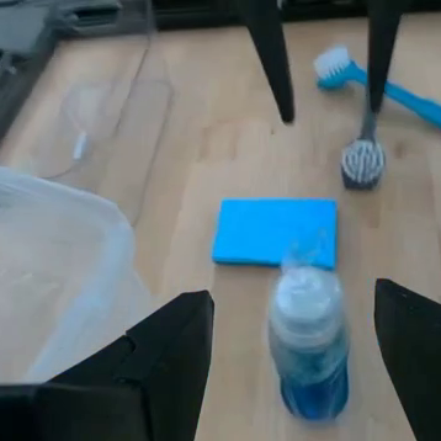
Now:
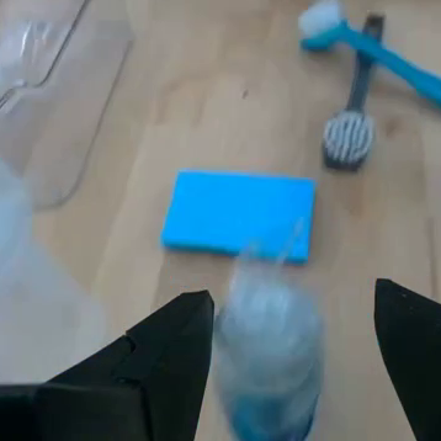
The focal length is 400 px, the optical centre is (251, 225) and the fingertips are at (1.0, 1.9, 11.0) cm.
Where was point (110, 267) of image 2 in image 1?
[171, 283]
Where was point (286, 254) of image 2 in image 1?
[316, 262]
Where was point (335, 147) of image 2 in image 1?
[352, 170]
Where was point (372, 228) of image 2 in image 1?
[389, 237]
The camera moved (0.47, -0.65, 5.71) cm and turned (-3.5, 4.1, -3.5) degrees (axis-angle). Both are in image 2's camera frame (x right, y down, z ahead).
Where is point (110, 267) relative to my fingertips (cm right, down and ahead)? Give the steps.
Same point in image 1: (171, 283)
Lens distortion: small
With the camera's turn undone = (171, 283) rotated by (3.5, -4.1, 3.5) degrees = (139, 253)
Disparity in x = 139 − 110 = 29 px
Pixels from centre = 139 − 251 = -112 px
Depth = (focal length × move right − pixels from centre × move ahead) / disparity = (400 × 0.47 − (-112) × 5.71) / 29 = (188 − (-639.52)) / 29 = 827.52 / 29 = 28.5 cm
Right of the camera = (x − centre x) × depth / focal length = (110 − 251) × 28.5 / 400 = -10.0 cm
Down from the camera = (y − centre y) × depth / focal length = (267 − 225) × 28.5 / 400 = 3.0 cm
Offset = (right, down, depth) − fingertips = (-10.0, 3.0, 28.5) − (1.0, 1.9, 11.0) = (-11.0, 1.1, 17.5) cm
Between the fingers? no
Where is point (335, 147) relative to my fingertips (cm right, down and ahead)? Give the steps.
Same point in image 1: (352, 170)
Lens distortion: small
With the camera's turn undone = (352, 170) rotated by (3.5, -4.1, 3.5) degrees = (327, 151)
Disparity in x = 327 − 335 = -8 px, too small to triangulate
Estimated depth ≈ 29.1 cm
Right of the camera = (x − centre x) × depth / focal length = (335 − 251) × 29.1 / 400 = 6.1 cm
Down from the camera = (y − centre y) × depth / focal length = (147 − 225) × 29.1 / 400 = -5.7 cm
Offset = (right, down, depth) − fingertips = (6.1, -5.7, 29.1) − (1.0, 1.9, 11.0) = (5.1, -7.6, 18.1) cm
Between the fingers? no
